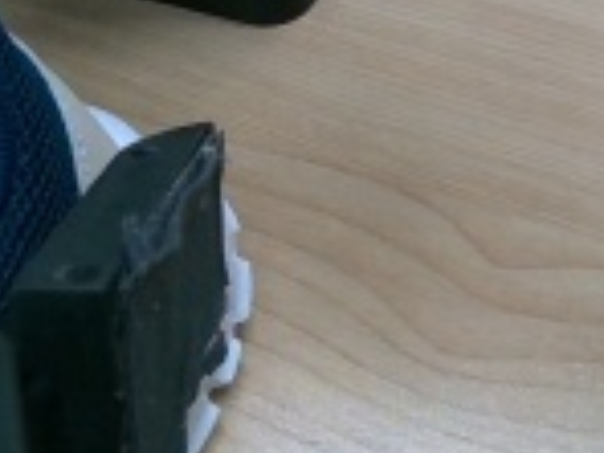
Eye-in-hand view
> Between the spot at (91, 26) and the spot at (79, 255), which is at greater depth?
The spot at (91, 26).
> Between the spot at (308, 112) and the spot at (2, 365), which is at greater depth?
The spot at (308, 112).
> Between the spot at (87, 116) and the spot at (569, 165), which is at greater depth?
The spot at (569, 165).
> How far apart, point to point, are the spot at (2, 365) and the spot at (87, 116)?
3.9 inches.
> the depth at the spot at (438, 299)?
7.8 inches.
